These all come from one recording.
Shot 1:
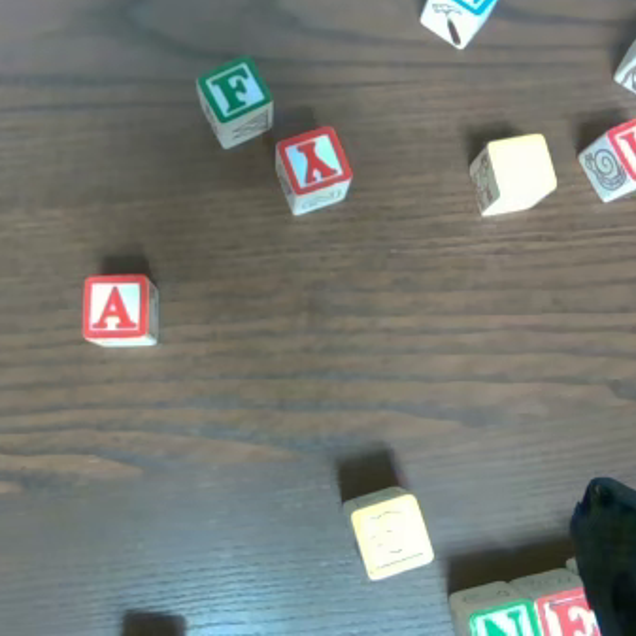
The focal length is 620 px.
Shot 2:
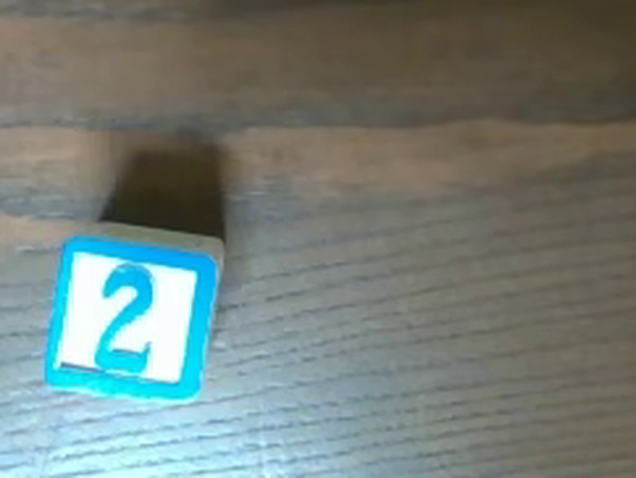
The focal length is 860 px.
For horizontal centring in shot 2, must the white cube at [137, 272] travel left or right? right
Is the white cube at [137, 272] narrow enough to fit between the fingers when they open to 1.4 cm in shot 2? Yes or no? no
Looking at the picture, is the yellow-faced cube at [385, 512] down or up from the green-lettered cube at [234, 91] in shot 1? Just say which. down
